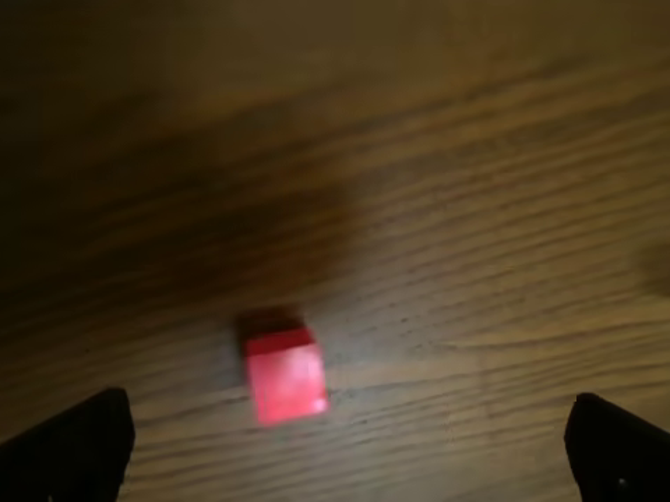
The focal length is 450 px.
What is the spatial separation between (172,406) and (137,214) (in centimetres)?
7.8

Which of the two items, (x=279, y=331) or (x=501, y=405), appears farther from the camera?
(x=501, y=405)

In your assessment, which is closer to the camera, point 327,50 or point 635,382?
point 327,50

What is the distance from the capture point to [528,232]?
0.695ft

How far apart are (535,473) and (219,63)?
0.23 m

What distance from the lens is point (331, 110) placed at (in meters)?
0.19

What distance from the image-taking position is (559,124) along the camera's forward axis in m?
0.21

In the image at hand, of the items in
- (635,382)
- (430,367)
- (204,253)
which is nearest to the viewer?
(204,253)

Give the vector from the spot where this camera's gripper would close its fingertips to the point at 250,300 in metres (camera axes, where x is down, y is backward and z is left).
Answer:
(-0.016, -0.091, 0.037)

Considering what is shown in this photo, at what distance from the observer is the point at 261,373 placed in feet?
0.54

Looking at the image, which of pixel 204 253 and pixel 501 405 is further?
pixel 501 405

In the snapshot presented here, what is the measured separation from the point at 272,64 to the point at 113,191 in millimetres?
81

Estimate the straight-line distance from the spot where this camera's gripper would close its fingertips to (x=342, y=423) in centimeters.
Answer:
10.5

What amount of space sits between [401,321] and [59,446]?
14.4cm

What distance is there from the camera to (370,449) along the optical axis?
0.645 feet

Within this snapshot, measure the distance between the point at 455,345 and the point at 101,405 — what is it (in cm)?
15.3

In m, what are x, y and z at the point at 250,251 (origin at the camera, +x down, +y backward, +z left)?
(0.000, -0.185, 0.034)

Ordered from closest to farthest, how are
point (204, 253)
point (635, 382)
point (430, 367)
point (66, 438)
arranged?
point (66, 438), point (204, 253), point (430, 367), point (635, 382)

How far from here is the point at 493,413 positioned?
0.682 feet

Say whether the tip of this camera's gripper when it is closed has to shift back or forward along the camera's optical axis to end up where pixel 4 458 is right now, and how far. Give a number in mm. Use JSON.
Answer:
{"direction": "back", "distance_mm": 27}

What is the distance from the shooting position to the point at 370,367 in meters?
0.20

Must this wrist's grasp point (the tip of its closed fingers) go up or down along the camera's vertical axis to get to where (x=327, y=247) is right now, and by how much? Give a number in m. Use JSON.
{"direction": "up", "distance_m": 0.037}

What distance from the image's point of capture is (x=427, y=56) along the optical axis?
199 mm

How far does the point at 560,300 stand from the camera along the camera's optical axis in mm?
215

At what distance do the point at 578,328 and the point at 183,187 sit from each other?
0.631ft

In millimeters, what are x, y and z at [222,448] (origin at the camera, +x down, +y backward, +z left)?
(81, -186, 46)

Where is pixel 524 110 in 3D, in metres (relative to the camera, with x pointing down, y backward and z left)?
(-0.065, -0.209, -0.088)
